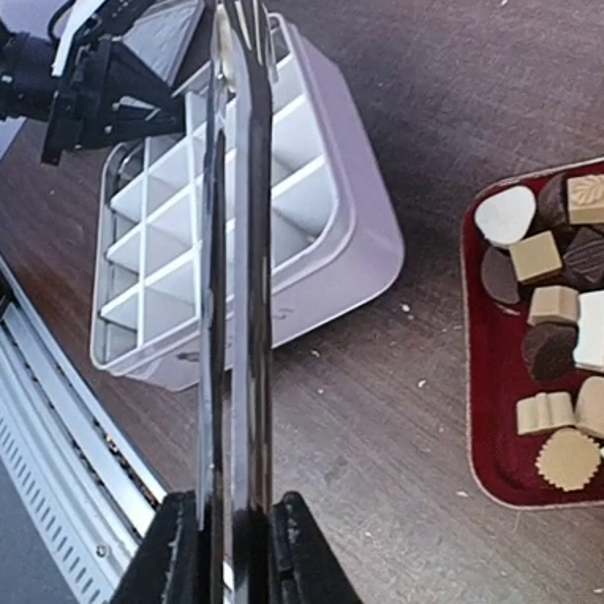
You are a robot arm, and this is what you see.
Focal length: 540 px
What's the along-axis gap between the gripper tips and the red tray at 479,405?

11.3 centimetres

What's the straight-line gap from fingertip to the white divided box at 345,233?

14.3 centimetres

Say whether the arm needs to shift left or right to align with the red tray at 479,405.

Right

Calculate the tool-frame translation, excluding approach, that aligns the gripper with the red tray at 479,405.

Right: 12.0 centimetres, down: 8.3 centimetres

